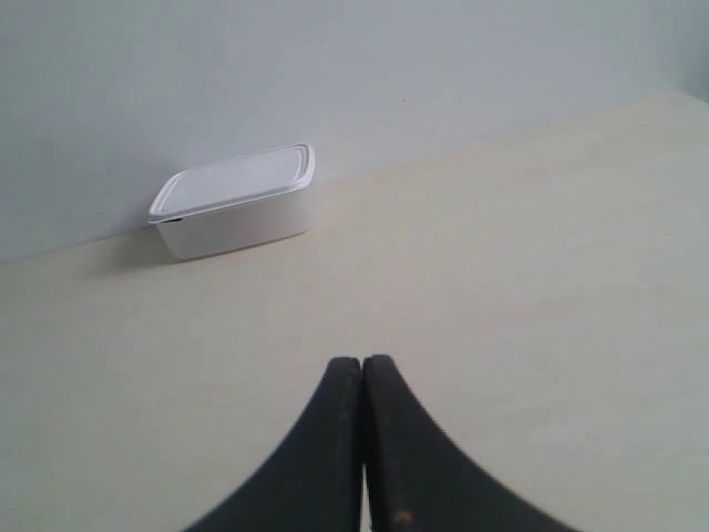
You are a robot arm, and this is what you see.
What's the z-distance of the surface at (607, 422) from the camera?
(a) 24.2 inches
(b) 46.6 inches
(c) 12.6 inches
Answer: (c) 12.6 inches
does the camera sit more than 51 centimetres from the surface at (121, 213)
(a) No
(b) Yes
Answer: (b) Yes
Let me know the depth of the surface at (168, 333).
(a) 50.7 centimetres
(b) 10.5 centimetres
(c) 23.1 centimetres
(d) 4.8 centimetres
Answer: (a) 50.7 centimetres
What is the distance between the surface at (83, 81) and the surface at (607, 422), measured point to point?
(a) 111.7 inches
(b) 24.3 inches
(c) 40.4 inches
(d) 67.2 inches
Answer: (b) 24.3 inches
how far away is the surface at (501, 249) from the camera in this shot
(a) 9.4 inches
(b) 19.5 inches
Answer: (b) 19.5 inches
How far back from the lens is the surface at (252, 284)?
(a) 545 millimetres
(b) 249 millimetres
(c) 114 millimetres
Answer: (a) 545 millimetres
